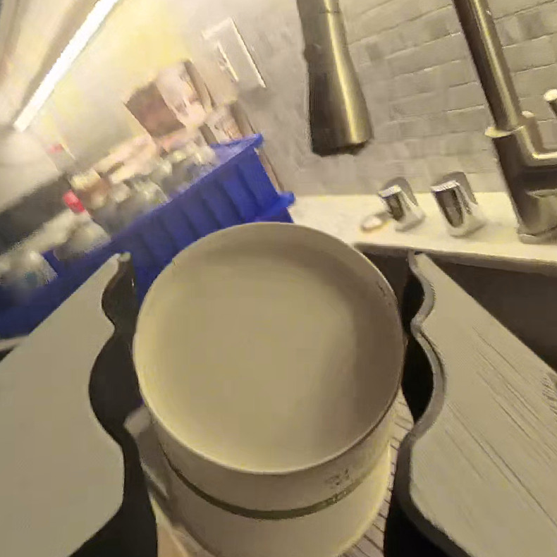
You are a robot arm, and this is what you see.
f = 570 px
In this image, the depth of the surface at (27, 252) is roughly 740 mm.
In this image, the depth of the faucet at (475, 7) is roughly 497 mm.
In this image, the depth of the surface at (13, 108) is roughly 2687 mm.
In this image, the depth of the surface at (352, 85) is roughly 375 mm.
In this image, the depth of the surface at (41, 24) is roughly 1440 mm.
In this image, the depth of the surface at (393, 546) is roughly 75 mm.
